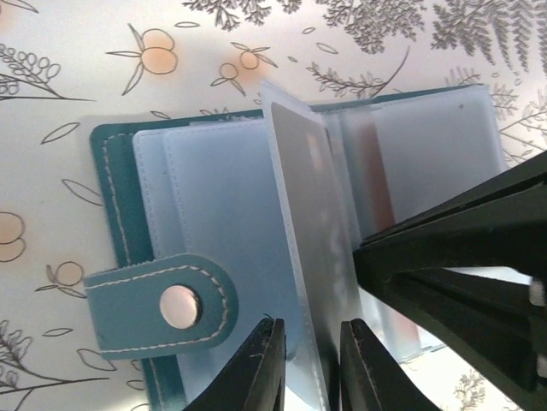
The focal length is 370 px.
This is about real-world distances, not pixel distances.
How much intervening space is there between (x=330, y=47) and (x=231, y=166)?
0.219ft

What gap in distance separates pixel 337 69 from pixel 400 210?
0.060 metres

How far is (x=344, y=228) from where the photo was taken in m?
0.127

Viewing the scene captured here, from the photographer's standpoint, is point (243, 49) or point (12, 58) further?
point (243, 49)

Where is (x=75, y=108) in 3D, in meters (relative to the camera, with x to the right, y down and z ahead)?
(-0.058, -0.028, 0.113)

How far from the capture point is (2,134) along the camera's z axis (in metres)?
0.107

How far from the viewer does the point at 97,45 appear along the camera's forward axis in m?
0.117

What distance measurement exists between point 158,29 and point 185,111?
1.09 inches

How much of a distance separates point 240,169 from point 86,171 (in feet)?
0.146

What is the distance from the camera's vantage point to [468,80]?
16.7 cm

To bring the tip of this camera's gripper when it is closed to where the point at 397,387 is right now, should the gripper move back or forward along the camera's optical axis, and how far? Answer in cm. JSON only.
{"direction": "back", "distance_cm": 3.7}

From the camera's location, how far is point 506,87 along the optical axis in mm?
176

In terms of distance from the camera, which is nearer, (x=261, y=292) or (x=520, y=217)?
(x=520, y=217)

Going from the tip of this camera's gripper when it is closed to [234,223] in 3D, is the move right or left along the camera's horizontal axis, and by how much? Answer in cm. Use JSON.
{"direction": "left", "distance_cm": 2.2}

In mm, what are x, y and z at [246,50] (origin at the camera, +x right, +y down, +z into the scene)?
(-9, -55, 132)

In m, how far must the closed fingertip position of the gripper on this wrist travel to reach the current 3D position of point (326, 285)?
0.014

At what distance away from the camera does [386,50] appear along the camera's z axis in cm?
15.3

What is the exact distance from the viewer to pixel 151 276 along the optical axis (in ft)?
0.284

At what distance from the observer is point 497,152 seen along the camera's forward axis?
151 millimetres

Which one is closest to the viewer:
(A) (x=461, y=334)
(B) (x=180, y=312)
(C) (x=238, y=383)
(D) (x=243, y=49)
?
(C) (x=238, y=383)

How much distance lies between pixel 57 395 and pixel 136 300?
43 mm

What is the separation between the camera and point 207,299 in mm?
81

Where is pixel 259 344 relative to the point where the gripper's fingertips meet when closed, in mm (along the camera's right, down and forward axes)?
(-13, -6, -19)

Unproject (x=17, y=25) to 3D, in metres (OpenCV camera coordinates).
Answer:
(-0.072, -0.051, 0.110)

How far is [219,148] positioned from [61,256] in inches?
2.12

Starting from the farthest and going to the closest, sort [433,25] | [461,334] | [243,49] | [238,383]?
[433,25], [243,49], [461,334], [238,383]

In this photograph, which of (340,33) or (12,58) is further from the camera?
(340,33)
